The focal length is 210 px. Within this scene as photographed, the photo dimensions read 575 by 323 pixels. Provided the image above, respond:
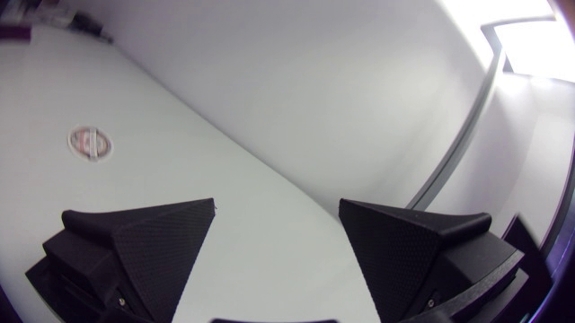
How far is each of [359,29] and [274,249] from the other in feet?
2.705

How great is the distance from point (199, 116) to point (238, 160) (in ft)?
0.914

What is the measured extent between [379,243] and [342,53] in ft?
2.592

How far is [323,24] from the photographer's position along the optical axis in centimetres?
67.9

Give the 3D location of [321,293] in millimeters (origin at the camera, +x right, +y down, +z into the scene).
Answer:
(81, 282, 327)

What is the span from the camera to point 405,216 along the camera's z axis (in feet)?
0.200

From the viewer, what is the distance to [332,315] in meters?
0.280

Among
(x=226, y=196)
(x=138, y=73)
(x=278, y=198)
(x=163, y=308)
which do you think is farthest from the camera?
(x=138, y=73)

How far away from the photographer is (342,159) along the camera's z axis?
0.822 meters

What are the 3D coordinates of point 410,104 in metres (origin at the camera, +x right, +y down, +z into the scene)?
(0.569, -0.204, 0.748)

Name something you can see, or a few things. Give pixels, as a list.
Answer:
- coaster (91, 142)

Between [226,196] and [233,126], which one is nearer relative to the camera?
[226,196]

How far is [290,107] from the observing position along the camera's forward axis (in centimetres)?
77.3

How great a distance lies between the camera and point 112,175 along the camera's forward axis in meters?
0.246

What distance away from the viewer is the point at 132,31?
68.3 cm

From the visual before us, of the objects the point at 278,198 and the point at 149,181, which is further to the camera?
the point at 278,198

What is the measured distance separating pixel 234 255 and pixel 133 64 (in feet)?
3.060

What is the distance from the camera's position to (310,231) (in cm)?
55.6
